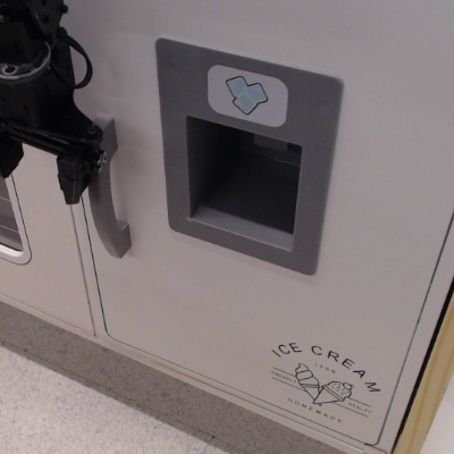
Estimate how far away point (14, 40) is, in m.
0.370
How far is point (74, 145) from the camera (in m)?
0.433
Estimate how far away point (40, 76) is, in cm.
39.1
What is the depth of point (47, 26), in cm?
37.3
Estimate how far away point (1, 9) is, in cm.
36.4
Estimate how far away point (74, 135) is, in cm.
42.3
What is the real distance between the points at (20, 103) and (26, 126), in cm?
1.9
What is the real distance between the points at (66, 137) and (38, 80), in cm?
4.3
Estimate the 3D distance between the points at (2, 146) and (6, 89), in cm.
7.2
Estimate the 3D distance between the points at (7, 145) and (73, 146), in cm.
6.9
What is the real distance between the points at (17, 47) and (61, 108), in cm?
6.5
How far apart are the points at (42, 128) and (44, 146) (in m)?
0.024
